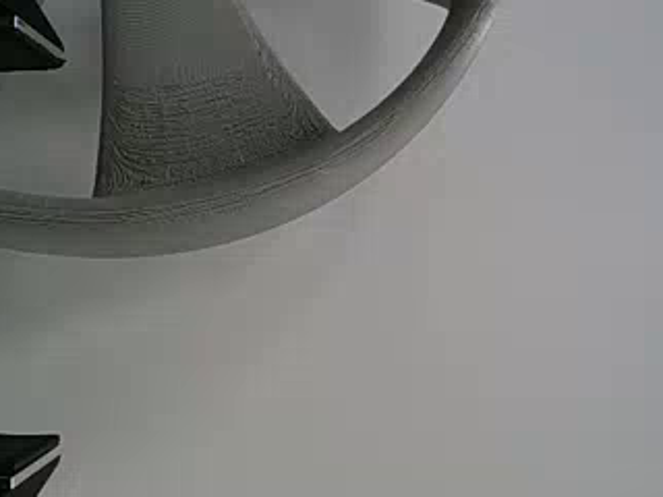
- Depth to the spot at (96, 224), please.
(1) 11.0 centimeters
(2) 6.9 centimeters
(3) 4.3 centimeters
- (1)
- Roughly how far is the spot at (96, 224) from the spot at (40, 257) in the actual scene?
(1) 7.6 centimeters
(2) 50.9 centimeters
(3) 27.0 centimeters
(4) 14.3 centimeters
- (4)
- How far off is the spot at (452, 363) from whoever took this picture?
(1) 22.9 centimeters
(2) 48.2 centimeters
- (1)
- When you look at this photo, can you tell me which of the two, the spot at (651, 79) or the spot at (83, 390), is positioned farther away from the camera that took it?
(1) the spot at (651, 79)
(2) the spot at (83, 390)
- (1)
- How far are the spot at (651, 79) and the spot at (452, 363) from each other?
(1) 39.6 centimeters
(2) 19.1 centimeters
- (2)
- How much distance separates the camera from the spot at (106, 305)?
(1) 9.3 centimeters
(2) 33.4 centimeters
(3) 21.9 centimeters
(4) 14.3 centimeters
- (3)
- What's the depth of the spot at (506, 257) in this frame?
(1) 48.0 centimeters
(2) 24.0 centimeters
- (2)
